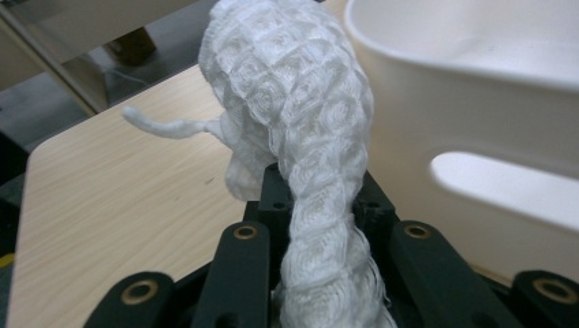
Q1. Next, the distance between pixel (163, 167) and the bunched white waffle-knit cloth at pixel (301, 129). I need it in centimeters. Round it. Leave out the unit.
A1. 26

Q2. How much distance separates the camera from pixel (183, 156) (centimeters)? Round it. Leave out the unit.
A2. 30

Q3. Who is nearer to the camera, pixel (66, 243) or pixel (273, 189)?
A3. pixel (273, 189)

